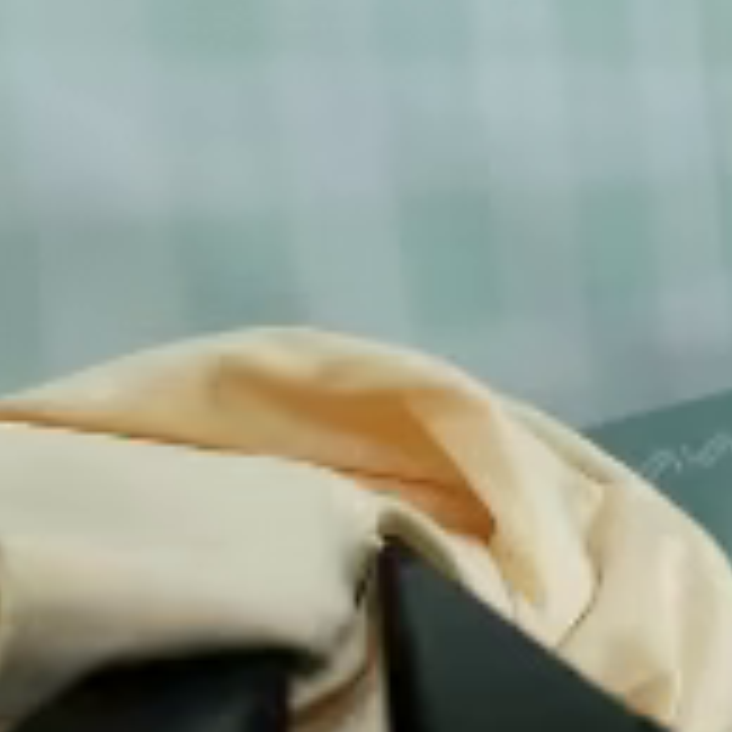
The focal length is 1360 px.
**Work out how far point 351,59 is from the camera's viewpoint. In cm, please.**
39.0 centimetres.

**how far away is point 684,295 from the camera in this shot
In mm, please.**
484 millimetres.

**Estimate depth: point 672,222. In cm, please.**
48.1 centimetres.

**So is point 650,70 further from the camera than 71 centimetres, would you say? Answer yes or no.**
No.

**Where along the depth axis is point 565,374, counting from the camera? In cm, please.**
44.3 centimetres.

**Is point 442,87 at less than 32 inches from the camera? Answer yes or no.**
Yes.

